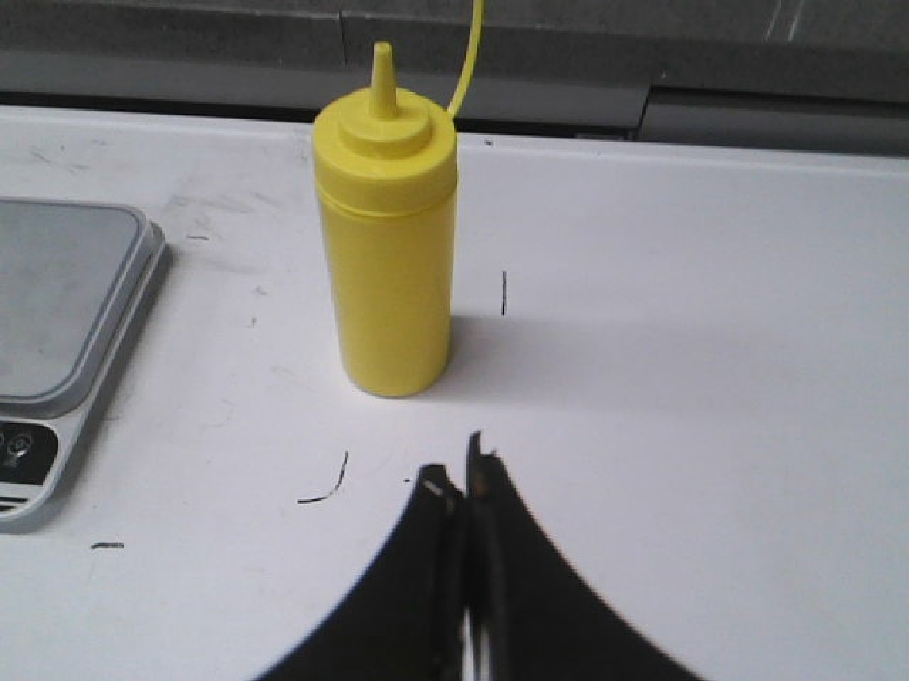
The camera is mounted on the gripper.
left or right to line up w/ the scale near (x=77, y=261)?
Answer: left
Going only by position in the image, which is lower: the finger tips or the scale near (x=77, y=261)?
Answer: The finger tips.
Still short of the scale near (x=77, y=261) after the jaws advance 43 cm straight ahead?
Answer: No.
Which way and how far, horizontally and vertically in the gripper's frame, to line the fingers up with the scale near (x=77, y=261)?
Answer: Left 21.7 cm, down 3.7 cm.
